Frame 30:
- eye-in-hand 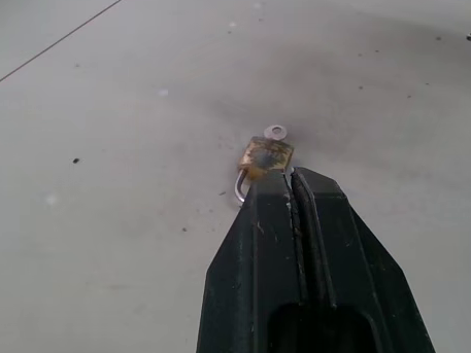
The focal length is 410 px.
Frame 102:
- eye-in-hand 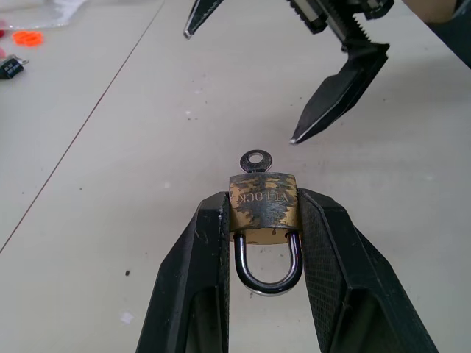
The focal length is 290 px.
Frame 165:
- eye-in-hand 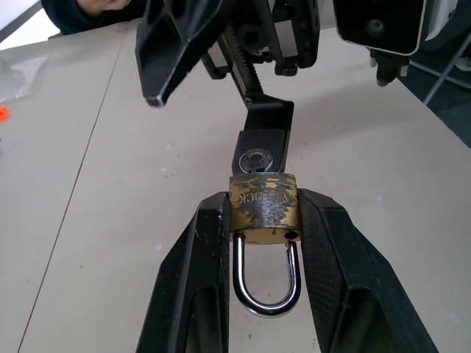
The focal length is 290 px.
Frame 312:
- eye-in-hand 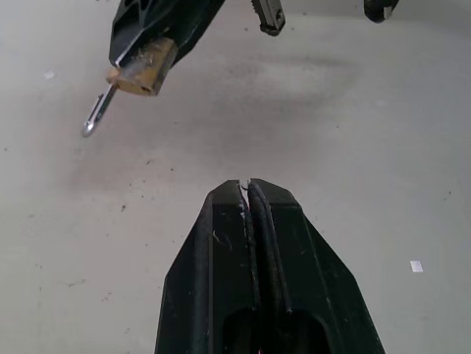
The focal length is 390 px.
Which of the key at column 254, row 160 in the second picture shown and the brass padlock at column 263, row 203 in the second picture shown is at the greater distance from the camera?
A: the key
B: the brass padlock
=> A
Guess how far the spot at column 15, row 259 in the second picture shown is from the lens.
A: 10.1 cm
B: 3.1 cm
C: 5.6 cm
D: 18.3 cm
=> D
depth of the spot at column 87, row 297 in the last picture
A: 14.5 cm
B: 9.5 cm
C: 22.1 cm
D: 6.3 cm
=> A
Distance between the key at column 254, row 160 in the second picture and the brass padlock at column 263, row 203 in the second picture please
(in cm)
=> 3.0 cm
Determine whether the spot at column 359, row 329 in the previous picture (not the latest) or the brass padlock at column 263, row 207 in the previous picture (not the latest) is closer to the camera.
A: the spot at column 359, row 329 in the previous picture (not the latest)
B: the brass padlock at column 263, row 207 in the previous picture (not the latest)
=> A
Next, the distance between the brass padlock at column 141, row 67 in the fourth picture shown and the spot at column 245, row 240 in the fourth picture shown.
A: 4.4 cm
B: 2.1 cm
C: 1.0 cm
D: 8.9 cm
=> D
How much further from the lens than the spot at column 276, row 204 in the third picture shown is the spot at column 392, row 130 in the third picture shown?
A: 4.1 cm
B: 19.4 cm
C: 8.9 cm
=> B
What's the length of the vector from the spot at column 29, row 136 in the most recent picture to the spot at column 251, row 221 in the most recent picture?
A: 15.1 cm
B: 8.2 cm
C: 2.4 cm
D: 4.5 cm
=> A
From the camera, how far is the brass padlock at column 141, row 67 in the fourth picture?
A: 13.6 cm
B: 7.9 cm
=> A
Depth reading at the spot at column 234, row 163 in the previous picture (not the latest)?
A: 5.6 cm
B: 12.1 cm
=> B
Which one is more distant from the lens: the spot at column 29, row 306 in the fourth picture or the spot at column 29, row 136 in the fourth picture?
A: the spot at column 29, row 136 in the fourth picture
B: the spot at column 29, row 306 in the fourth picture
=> A
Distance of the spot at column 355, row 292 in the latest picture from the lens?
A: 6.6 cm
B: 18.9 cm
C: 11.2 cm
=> A
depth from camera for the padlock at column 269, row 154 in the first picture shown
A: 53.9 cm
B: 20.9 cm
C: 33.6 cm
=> B
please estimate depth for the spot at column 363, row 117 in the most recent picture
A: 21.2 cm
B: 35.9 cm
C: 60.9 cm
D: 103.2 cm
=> A
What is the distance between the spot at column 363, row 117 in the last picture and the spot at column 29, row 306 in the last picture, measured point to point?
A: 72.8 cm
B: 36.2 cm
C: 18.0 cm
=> C
